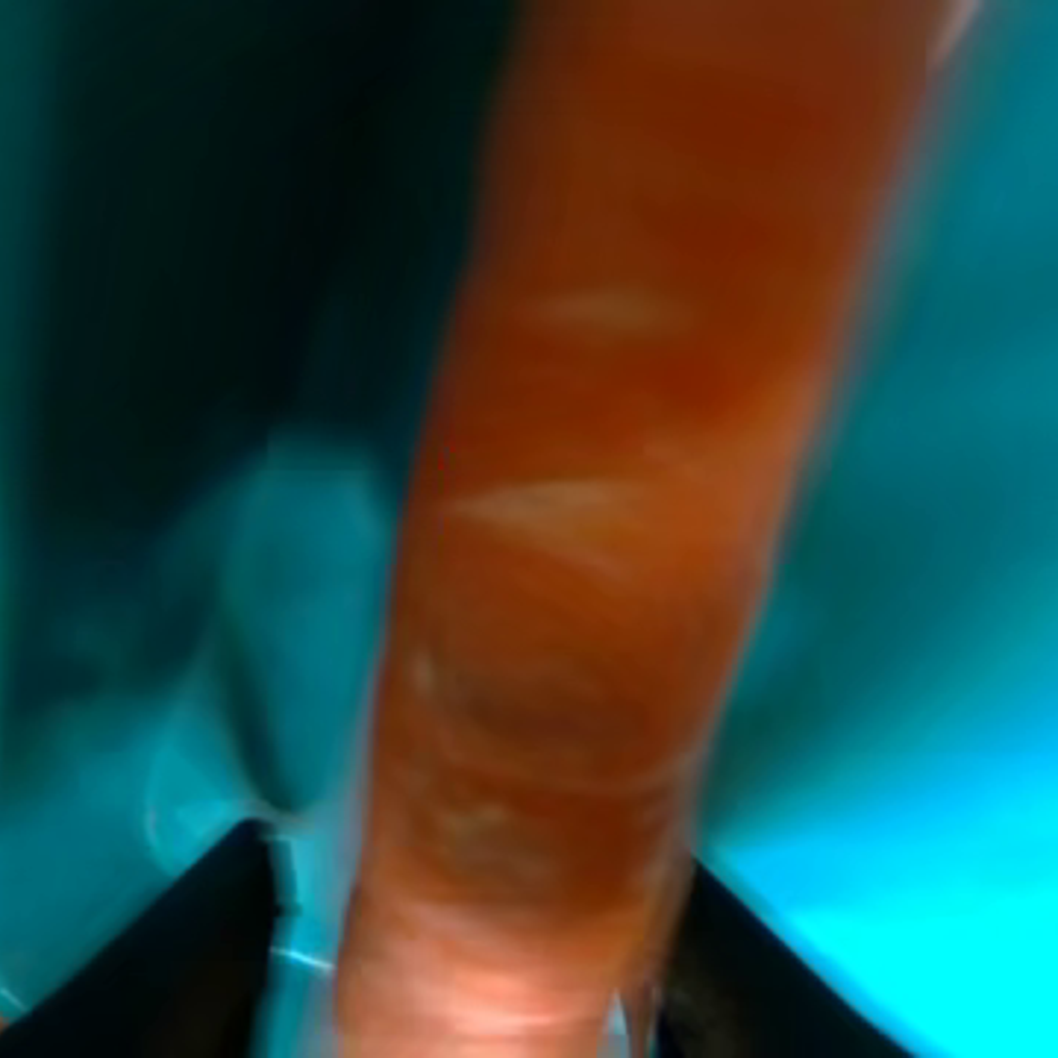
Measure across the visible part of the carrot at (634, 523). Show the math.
Actual size ≈ 2.5 cm
Edge pixels: (419, 457), (769, 565)
Apparent size = √((769 − 419)² + (565 − 457)²) = 366 px
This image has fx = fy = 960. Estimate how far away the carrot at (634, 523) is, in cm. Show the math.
Distance from the camera = focal length × actual size / apparent size = 960 × 2.5 / 366 = 6.6 cm
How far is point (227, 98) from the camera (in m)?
0.051
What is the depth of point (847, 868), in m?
0.092
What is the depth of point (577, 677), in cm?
6.4
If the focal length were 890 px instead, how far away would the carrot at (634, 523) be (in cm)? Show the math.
Distance from the camera = focal length × actual size / apparent size = 890 × 2.5 / 366 = 6.1 cm
